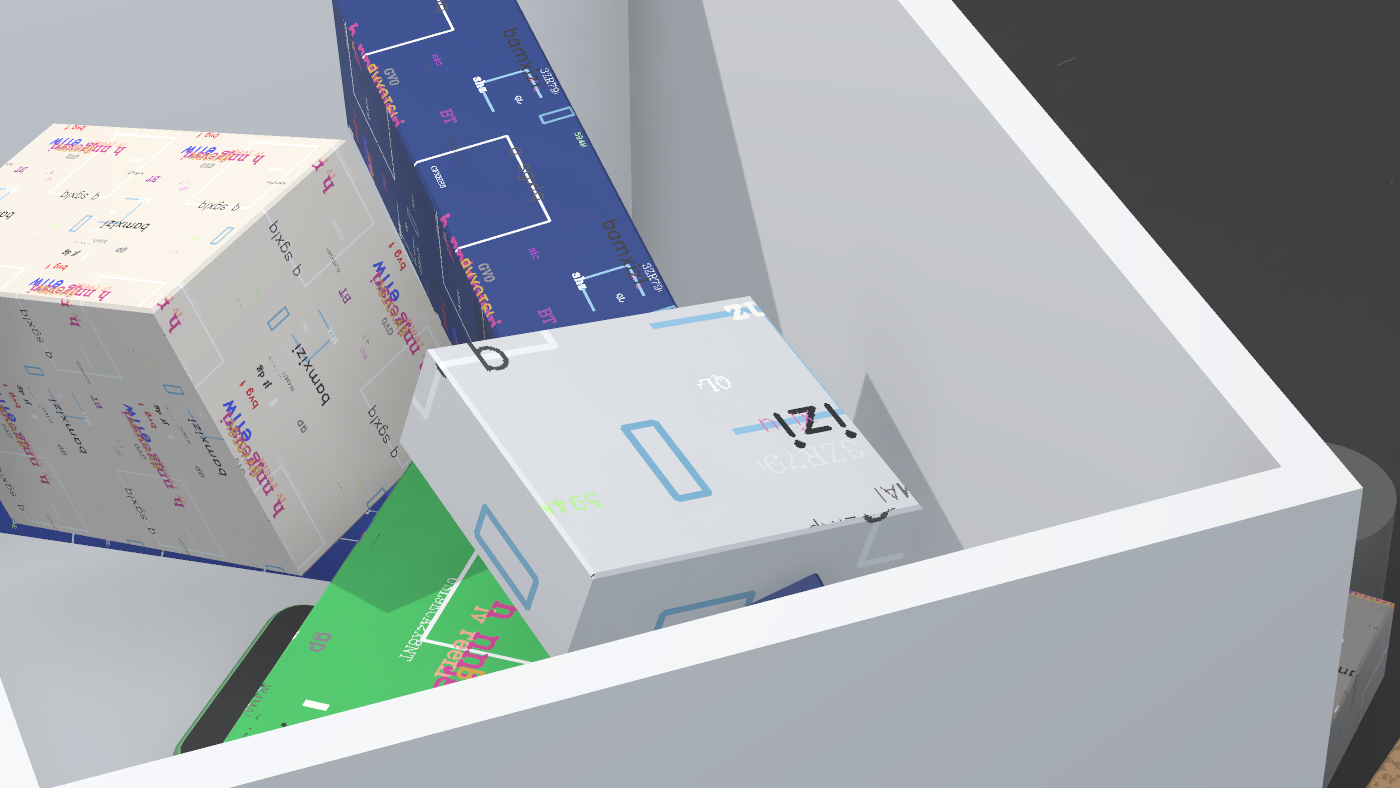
The spot at pixel <225, 523> closer than 40 cm to the lens?
1. Yes
2. No
2
How far apart, point to point, are the box near <202, 342> and the spot at pixel <647, 225>?
1. 27.8 cm
2. 41.8 cm
1
What is the Euclidean distance between the spot at pixel <1178, 192> and the spot at pixel <256, 17>?
1. 17.5 cm
2. 32.1 cm
2
So how far is the spot at pixel <584, 73> from the spot at pixel <225, 523>?
1. 7.3 cm
2. 24.8 cm
3. 13.4 cm
2
